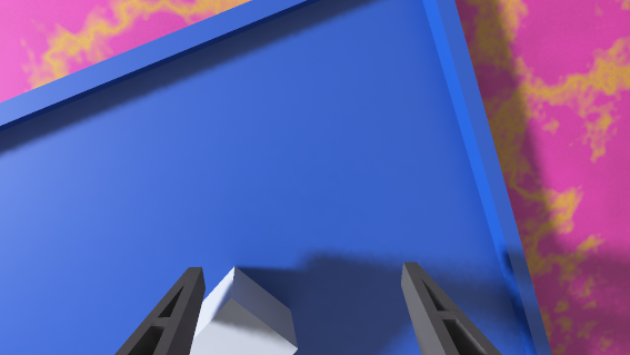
sideways offset the tray at (267, 183) vs gripper
I need it in millimeters. Count right as positive.
=> -13
How deep is the tray at (267, 183) relative to the fingertips, in the gripper's pointing direction? I need it in millimeters.
=> 31
Relative move from jaws to the cube at (240, 338)? I need it in millimeters. Count right and down and forward as positive.
=> -21, 17, -12
Tool tip moves 49 millimetres along its heading. Still short of the spot at (599, 316) afterwards?
=> No.
how far ahead along the gripper direction is the spot at (470, 15)
I need it in millimeters.
=> 58
What's the end-effector-frame vertical offset between the gripper's line and the spot at (599, 316)? I need it in millimeters. Positive means down.
=> 49
How far ahead, along the approach direction, is the spot at (387, 81) from the gripper fingers? I need it in millimeters.
=> 45
Is the spot at (387, 81) right of the gripper or left of it?
=> right
